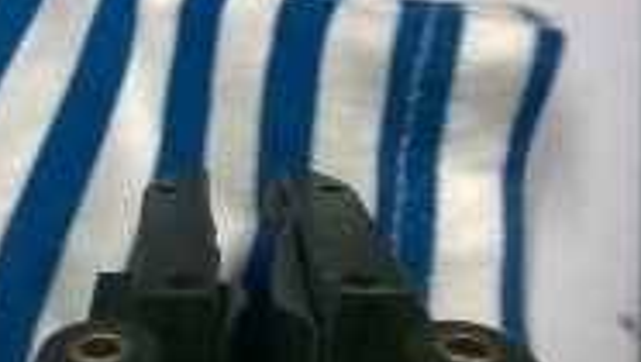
Prompt: Distance of the surface at (291, 167) from the lens in inches?
Response: 4.5 inches

Prompt: Hey, which is nearer the camera, the surface at (491, 118) or the surface at (336, 301)?
Response: The surface at (336, 301)

Prompt: Tell me if the surface at (353, 215) is nearer to the camera than 8.5 inches. Yes or no?
Response: Yes

Prompt: From where the camera is, is the surface at (91, 25) the more distant one compared to the surface at (353, 208)? Yes or no?
Response: Yes

